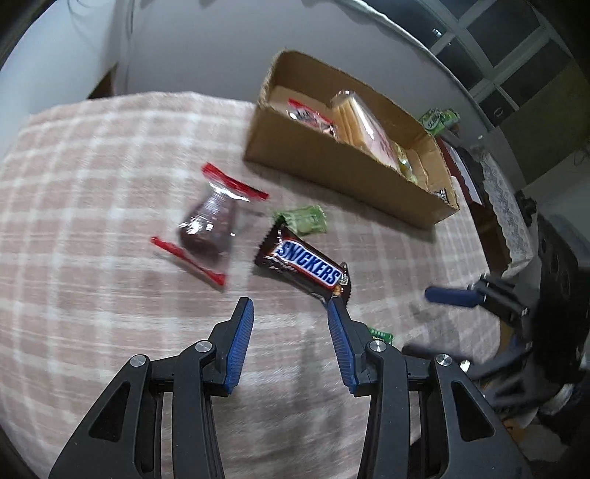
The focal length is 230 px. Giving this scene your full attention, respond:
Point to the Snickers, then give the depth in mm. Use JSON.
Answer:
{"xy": [304, 264], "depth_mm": 160}

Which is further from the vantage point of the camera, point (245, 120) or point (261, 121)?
point (245, 120)

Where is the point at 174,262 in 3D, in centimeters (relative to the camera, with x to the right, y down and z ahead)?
(-7.9, 1.2, 14.0)

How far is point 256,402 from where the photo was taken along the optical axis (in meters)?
0.124

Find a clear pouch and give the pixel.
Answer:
(212, 225)

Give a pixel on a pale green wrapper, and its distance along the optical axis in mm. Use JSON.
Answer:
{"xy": [304, 220], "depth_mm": 192}

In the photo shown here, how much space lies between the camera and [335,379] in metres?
0.152

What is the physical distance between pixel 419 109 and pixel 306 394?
0.992m

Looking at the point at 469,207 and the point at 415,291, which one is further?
the point at 469,207

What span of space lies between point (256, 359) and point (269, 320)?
30 mm

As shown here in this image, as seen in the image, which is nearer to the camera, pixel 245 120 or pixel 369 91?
pixel 245 120

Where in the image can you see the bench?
[92, 184]

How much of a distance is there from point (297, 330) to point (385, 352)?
93 mm

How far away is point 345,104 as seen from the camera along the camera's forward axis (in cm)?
21.9

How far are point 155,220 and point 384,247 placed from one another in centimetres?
21.6

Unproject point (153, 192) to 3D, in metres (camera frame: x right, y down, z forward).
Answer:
(-0.106, -0.041, 0.149)

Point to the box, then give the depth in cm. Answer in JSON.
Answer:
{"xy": [347, 173], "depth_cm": 19.3}

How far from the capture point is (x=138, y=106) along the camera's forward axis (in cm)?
16.4

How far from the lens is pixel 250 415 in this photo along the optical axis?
0.389 ft

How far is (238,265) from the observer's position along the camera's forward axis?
0.521 ft

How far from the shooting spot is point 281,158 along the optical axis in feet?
0.617

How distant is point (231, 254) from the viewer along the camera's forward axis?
159mm
